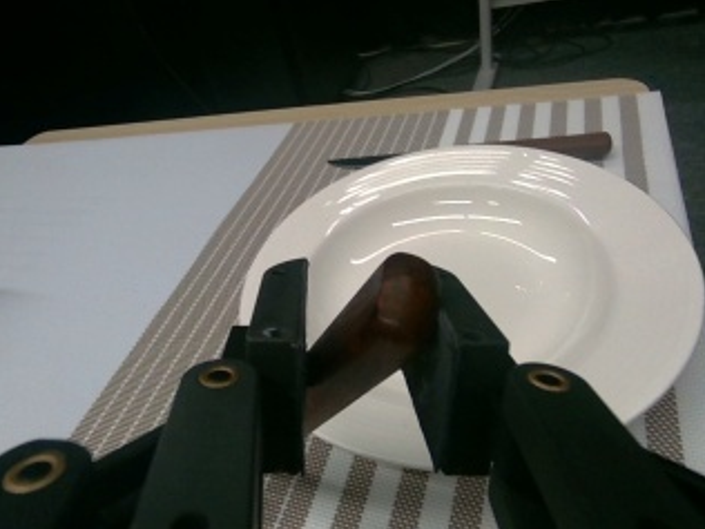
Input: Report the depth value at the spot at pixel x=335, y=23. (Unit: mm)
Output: 1917 mm.
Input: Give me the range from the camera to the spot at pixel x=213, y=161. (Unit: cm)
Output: 46.0 cm.
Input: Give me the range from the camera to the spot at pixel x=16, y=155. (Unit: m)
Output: 0.605 m.
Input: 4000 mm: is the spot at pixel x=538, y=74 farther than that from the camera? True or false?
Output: False.
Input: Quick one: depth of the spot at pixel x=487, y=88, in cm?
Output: 186.7 cm.
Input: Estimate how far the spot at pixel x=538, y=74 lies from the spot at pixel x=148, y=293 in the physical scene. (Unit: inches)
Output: 78.7 in.
